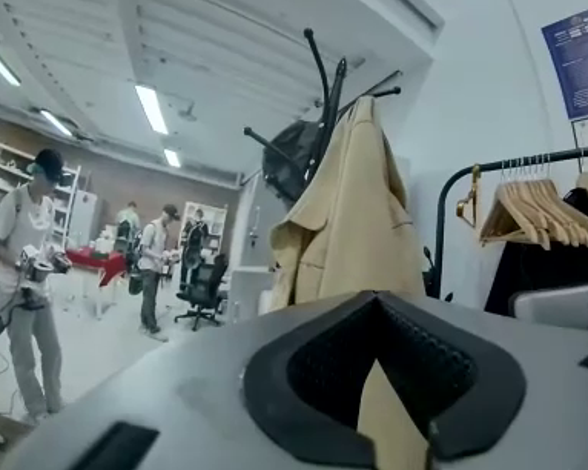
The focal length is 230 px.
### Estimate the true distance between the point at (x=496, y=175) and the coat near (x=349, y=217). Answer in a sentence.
Measured point to point, the point at (x=496, y=175) and the coat near (x=349, y=217) are 75.4 cm apart.

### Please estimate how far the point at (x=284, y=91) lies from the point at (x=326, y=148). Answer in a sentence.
The estimated distance from the point at (x=326, y=148) to the point at (x=284, y=91) is 194.4 cm.

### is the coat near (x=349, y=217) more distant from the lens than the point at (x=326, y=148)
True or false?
false

